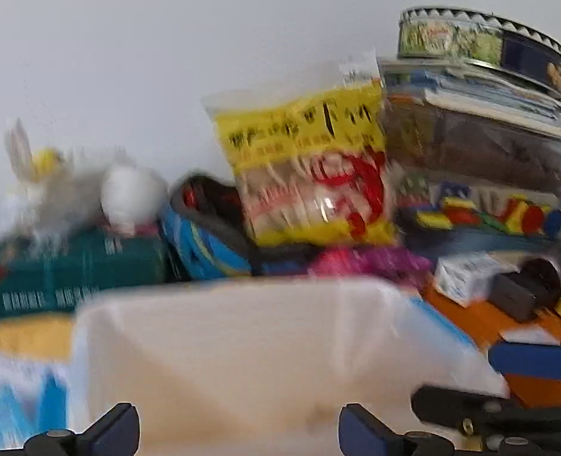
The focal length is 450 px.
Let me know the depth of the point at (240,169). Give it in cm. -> 66.6 cm
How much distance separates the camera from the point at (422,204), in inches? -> 24.0 in
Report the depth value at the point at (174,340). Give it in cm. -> 34.8 cm
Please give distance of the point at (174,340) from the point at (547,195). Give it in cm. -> 59.8 cm
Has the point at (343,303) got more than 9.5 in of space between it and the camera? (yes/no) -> yes
